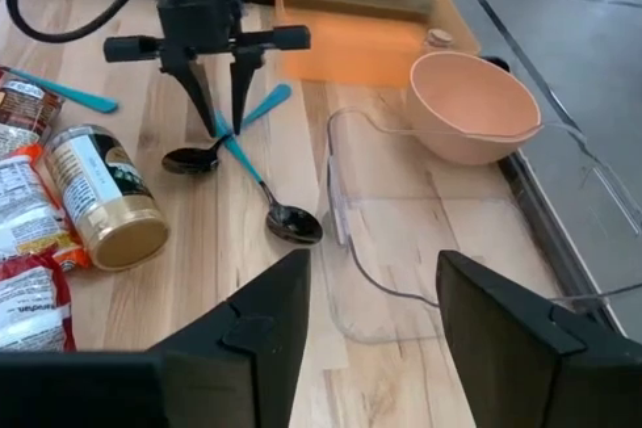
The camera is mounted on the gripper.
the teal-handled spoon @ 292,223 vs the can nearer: can
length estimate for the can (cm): 12.2
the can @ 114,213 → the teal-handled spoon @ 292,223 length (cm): 13.9
